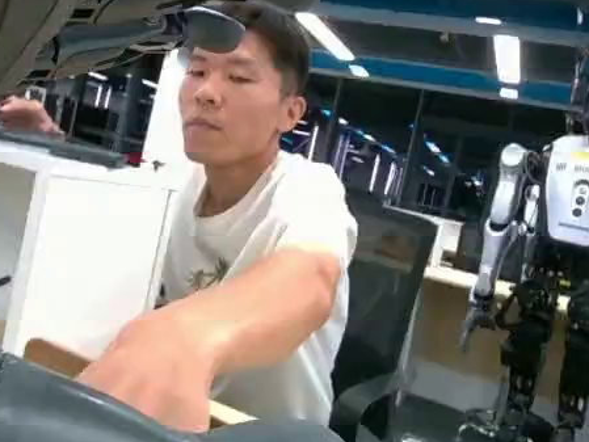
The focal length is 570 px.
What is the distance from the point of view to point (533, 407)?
7.268 feet

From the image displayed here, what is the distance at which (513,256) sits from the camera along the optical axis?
215.9 cm

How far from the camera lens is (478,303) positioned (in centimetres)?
215.5

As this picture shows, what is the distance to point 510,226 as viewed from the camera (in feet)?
6.96
